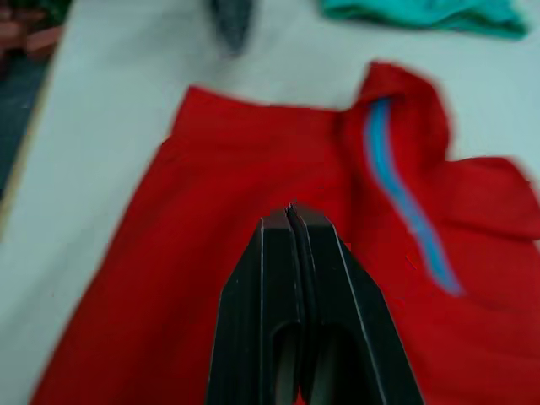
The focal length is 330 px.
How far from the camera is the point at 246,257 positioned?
0.072m

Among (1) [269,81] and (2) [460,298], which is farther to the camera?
(1) [269,81]

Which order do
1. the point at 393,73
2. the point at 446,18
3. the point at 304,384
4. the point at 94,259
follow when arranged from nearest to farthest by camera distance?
1. the point at 304,384
2. the point at 94,259
3. the point at 393,73
4. the point at 446,18

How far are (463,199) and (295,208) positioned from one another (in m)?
0.139

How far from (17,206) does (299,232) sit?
0.506ft

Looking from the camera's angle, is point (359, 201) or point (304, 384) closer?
point (304, 384)

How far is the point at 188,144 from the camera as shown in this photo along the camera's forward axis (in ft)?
0.584

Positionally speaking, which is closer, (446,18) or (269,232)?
(269,232)

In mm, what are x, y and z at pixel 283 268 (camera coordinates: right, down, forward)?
(3, 13, 64)

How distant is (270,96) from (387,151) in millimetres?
88

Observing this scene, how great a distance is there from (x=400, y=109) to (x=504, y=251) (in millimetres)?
96

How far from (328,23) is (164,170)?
0.225m

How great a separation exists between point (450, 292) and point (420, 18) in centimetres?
28.1

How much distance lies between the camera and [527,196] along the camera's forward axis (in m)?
0.188

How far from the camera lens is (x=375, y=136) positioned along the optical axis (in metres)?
0.183

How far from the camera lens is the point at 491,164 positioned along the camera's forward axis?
19.9cm

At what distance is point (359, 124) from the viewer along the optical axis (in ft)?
0.619

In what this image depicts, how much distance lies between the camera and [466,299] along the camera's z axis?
149 millimetres

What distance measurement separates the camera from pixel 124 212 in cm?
15.3

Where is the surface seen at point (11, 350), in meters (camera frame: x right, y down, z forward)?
(-0.095, 0.055, 0.120)

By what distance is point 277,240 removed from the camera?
2.79 inches

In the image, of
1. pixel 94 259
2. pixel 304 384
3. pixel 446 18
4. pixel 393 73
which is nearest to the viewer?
pixel 304 384

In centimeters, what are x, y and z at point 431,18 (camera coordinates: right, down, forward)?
(15.7, -17.6, 31.6)
